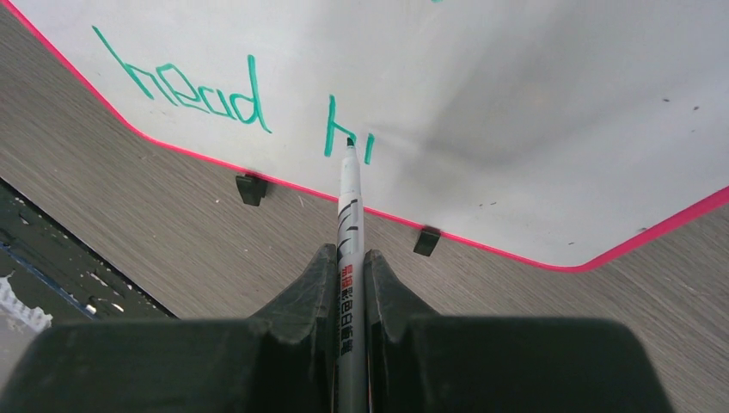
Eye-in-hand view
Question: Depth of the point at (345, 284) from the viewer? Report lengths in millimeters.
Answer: 118 millimeters

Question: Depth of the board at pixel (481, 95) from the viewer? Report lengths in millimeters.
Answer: 139 millimeters

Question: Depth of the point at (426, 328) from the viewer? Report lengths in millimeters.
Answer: 36 millimeters

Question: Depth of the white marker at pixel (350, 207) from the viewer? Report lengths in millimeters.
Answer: 146 millimeters

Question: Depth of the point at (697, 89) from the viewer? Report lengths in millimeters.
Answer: 109 millimeters

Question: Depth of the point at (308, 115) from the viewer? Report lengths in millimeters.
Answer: 191 millimeters

